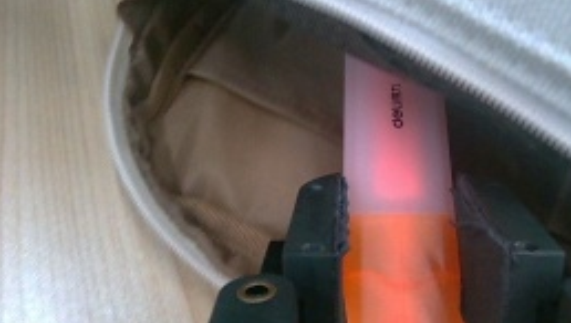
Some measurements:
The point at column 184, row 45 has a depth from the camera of 15.0 centimetres.
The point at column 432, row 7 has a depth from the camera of 7.2 centimetres.
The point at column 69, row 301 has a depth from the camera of 13.2 centimetres.
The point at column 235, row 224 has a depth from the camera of 12.9 centimetres.
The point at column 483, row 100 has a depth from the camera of 7.3 centimetres.
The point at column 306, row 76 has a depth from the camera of 14.6 centimetres.
